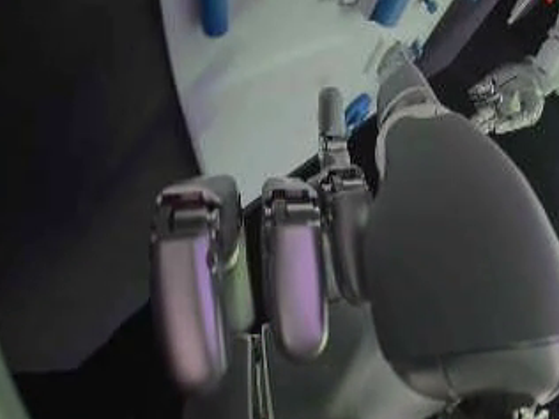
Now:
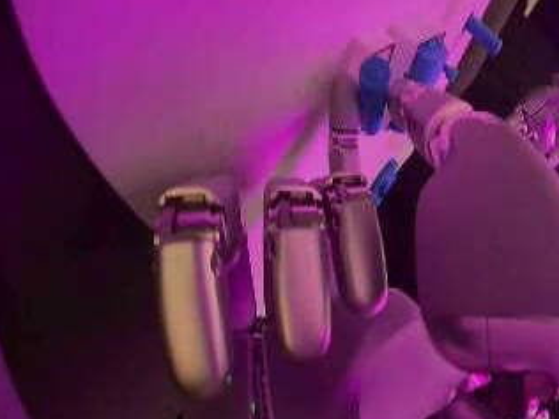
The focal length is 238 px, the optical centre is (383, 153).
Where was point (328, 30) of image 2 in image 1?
out of view
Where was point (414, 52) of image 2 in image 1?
out of view
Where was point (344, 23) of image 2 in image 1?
out of view
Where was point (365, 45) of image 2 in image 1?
out of view
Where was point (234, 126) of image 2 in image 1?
out of view
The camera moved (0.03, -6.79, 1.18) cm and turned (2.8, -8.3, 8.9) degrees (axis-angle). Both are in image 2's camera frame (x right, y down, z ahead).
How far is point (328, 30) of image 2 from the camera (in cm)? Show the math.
Same point in image 1: out of view, so can't triangulate
Depth: about 9.8 cm
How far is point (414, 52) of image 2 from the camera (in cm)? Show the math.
Same point in image 1: out of view, so can't triangulate
Depth: about 13.6 cm
